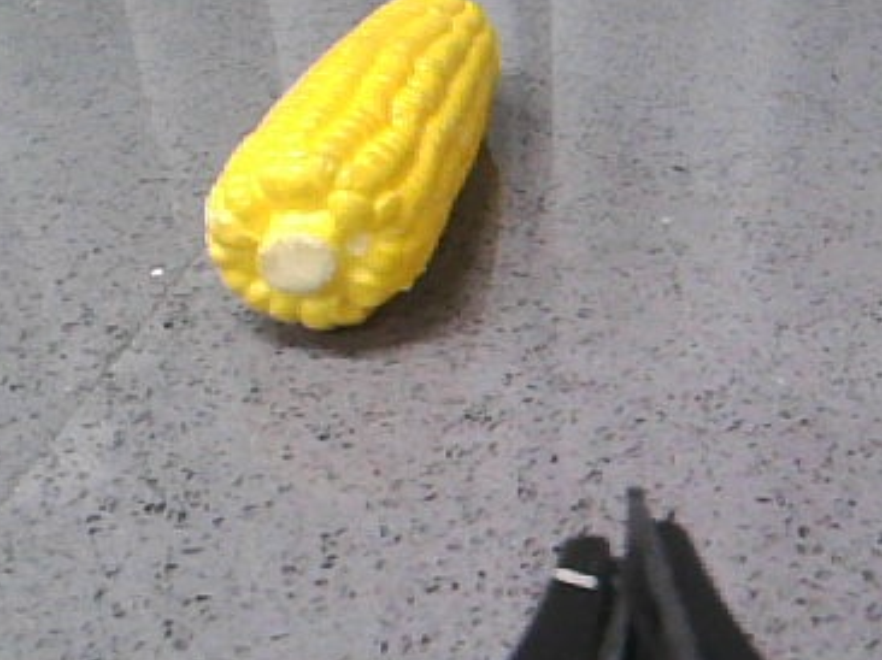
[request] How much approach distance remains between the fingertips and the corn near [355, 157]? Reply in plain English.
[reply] The remaining forward travel before the fingers are even with the corn near [355, 157] is 150 millimetres.
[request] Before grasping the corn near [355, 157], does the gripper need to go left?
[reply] yes
